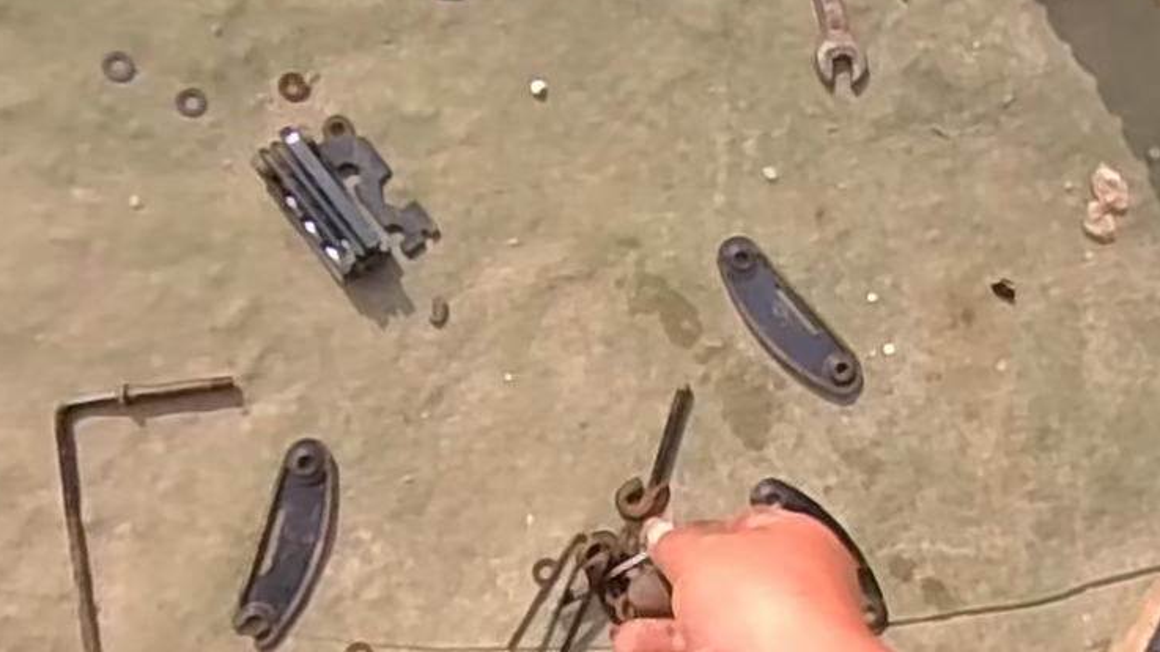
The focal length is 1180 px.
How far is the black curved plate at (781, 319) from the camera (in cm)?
52.9
